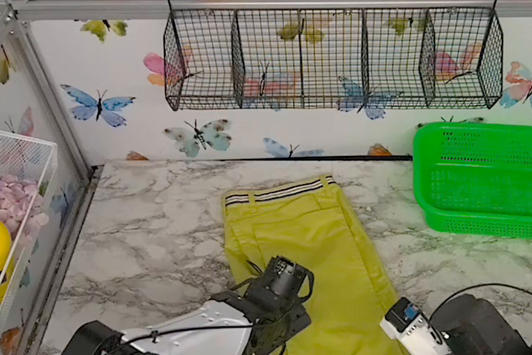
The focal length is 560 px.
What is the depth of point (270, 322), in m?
0.705
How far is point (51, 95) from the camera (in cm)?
108.4
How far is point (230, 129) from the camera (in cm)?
120.6
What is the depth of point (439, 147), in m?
1.210
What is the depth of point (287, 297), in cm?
76.9
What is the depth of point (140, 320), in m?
0.998
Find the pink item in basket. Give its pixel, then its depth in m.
(15, 200), 0.701 m
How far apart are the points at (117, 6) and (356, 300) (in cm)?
65.7
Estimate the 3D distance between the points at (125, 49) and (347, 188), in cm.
51.8
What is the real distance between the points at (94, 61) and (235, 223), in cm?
40.5
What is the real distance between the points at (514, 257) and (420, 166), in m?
0.256
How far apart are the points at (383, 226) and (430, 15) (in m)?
0.413
